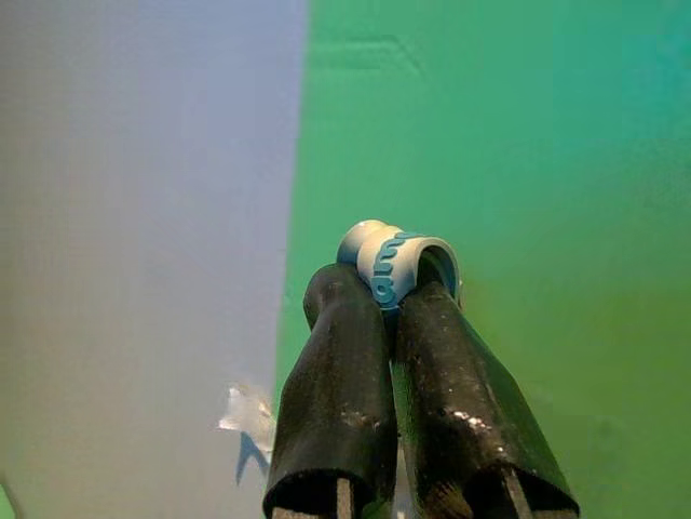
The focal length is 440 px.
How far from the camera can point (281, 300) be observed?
202 millimetres

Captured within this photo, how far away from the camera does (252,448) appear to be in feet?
0.754

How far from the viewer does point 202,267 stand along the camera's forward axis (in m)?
0.244

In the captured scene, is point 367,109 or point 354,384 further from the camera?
point 367,109

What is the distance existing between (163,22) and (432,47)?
0.182 meters

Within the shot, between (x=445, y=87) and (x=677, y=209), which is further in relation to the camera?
(x=445, y=87)

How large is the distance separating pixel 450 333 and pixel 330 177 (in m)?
0.112

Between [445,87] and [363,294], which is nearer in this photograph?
[363,294]

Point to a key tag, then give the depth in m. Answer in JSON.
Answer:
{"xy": [398, 263], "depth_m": 0.087}

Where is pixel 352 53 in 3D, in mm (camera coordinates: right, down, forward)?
(3, -73, 160)

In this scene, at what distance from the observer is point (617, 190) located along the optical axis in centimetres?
10.4

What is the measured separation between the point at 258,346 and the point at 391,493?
16.5cm

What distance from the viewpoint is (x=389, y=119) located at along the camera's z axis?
0.151m

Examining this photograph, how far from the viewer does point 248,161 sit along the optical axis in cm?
20.8

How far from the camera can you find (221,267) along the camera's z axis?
0.231 meters

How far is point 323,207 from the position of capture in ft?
0.573

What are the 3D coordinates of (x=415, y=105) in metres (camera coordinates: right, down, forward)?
(0.023, -0.048, 0.143)

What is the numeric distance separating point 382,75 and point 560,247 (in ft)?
0.274
